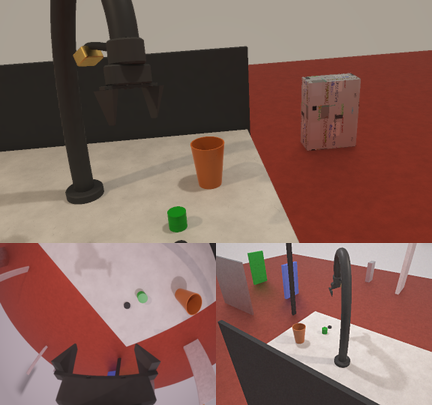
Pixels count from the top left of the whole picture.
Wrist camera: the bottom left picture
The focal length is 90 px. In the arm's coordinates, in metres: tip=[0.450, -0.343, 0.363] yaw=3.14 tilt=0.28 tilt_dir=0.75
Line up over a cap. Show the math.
Cap: pixel (127, 305)
Where the gripper would land: (119, 295)
Gap right in the image ≈ 0.036 m
Gap up in the image ≈ -0.036 m
Image right, in the arm's axes = (cos(yaw), sin(yaw)) = (cos(3.14), sin(3.14)) = (-1.000, 0.002)
Image up, in the arm's axes = (-sin(yaw), cos(yaw)) = (-0.002, -1.000)
Move = gap right × image right + gap up × image up = 0.036 × (-1.000, 0.002) + (-0.036) × (-0.002, -1.000) = (-0.036, 0.036) m
Target = tip + move = (0.450, -0.343) + (-0.036, 0.036) = (0.414, -0.307) m
Distance to move = √((-0.036)² + 0.036²) = 0.051 m
Already lined up (within 0.02 m)? 0.051 ≥ 0.02, so no
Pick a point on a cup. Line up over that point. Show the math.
Cup: pixel (192, 302)
Where the gripper would land: (119, 295)
Gap right in the image ≈ 0.305 m
Gap up in the image ≈ 0.049 m (measured parallel to the ground, though from here the point appears below the landing spot)
Image right, in the arm's axes = (cos(yaw), sin(yaw)) = (cos(3.14), sin(3.14)) = (-1.000, 0.002)
Image up, in the arm's axes = (-sin(yaw), cos(yaw)) = (-0.002, -1.000)
Move = gap right × image right + gap up × image up = 0.305 × (-1.000, 0.002) + 0.049 × (-0.002, -1.000) = (-0.305, -0.048) m
Target = tip + move = (0.450, -0.343) + (-0.305, -0.048) = (0.145, -0.391) m
Distance to move = √((-0.305)² + (-0.048)²) = 0.309 m
Already lined up (within 0.02 m)? 0.309 ≥ 0.02, so no
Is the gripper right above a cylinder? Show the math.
Cylinder: pixel (142, 297)
Where the gripper would land: (119, 295)
Gap right in the image ≈ 0.088 m
Gap up in the image ≈ 0.017 m (measured parallel to the ground, though from here the point appears below the landing spot)
Image right, in the arm's axes = (cos(yaw), sin(yaw)) = (cos(3.14), sin(3.14)) = (-1.000, 0.002)
Image up, in the arm's axes = (-sin(yaw), cos(yaw)) = (-0.002, -1.000)
Move = gap right × image right + gap up × image up = 0.088 × (-1.000, 0.002) + 0.017 × (-0.002, -1.000) = (-0.088, -0.017) m
Target = tip + move = (0.450, -0.343) + (-0.088, -0.017) = (0.362, -0.360) m
Distance to move = √((-0.088)² + (-0.017)²) = 0.090 m
Lined up (within 0.02 m)? 0.090 ≥ 0.02, so no
